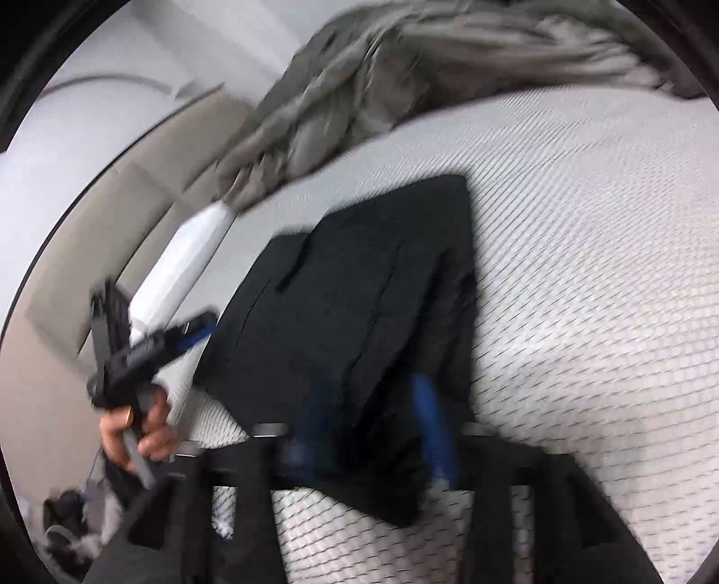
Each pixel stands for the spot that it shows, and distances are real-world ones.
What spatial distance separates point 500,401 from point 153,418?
0.299m

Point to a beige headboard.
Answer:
[112, 234]

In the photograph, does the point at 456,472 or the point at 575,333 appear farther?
the point at 575,333

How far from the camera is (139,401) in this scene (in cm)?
19.8

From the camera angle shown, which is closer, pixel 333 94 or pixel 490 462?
pixel 490 462

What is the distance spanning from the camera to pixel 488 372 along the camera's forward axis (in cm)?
12.6

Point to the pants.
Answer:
(359,306)

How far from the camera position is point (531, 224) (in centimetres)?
16.4

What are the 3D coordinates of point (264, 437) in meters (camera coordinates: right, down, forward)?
(-0.031, 0.039, 0.072)

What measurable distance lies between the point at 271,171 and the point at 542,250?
73.7 cm

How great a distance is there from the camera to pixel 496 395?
0.117 meters

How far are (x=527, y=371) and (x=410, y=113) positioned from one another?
0.616 meters

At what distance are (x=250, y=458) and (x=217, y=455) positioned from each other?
1.2 centimetres

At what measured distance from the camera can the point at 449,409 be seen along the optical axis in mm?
88

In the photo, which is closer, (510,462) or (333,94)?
(510,462)

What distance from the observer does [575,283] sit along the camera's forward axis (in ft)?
0.404

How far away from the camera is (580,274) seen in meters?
0.124

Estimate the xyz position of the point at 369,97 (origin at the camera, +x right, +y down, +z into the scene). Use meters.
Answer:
(0.006, -0.454, 0.474)

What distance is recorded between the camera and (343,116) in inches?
20.88
